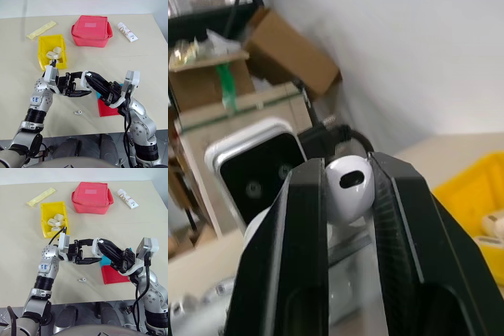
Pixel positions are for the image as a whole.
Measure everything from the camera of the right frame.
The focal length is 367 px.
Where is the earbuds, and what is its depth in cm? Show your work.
Location: (350, 186)
Edge pixels: (349, 156), (351, 222)
Size in pixels = sqrt((351 - 349)**2 + (222 - 156)**2) = 66 px
Physical size ~ 1.7 cm
Depth = focal length * physical size / size in pixels = 367 * 1.7 / 66 = 9.5 cm
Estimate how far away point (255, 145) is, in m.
0.177
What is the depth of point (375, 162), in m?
0.095
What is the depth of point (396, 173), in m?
0.081
